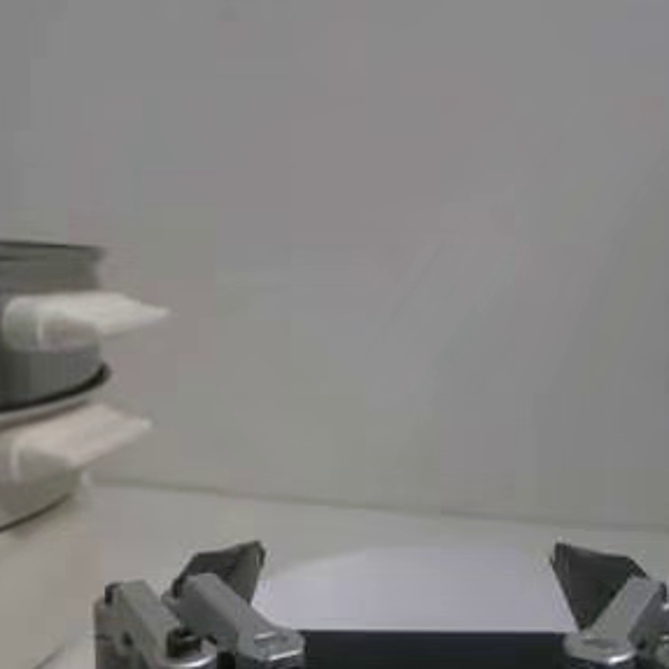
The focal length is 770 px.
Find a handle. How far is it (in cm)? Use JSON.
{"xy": [68, 320], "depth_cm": 33.9}
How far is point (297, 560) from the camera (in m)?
0.556
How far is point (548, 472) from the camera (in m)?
0.665
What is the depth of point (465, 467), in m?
0.672
